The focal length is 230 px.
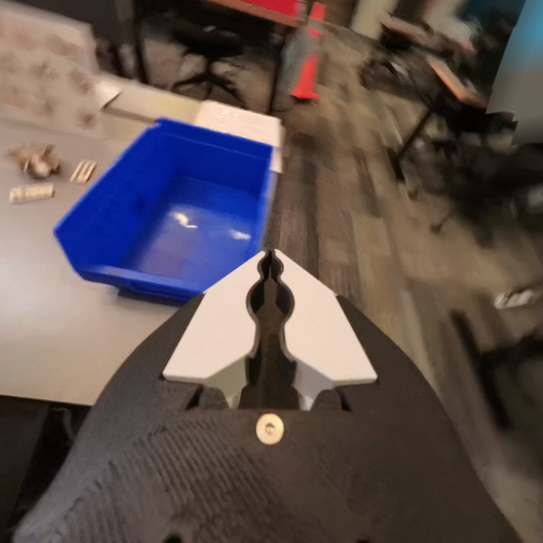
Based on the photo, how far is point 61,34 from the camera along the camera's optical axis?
0.396 metres

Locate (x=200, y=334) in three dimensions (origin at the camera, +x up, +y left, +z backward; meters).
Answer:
(-0.021, 0.024, -0.077)

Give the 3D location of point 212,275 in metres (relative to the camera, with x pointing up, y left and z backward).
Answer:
(-0.007, 0.094, -0.362)

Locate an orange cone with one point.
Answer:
(307, 73)

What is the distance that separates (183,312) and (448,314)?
1598 millimetres

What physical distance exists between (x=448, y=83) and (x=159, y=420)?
2255 mm

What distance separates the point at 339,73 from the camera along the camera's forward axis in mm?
3402

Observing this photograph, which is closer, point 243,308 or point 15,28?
point 243,308

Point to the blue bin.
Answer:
(176, 205)

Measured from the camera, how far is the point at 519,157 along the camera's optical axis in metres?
1.329

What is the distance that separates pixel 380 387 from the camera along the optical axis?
0.062 meters

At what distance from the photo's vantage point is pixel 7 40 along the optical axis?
397 mm

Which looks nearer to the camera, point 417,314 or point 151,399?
point 151,399

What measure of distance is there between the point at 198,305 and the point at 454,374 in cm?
142.5

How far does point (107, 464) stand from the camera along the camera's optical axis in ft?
0.147

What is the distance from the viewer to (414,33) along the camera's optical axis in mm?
2455

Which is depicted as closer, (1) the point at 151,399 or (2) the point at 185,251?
(1) the point at 151,399

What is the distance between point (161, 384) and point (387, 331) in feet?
4.204

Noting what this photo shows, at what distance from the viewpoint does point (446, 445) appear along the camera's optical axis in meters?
0.051
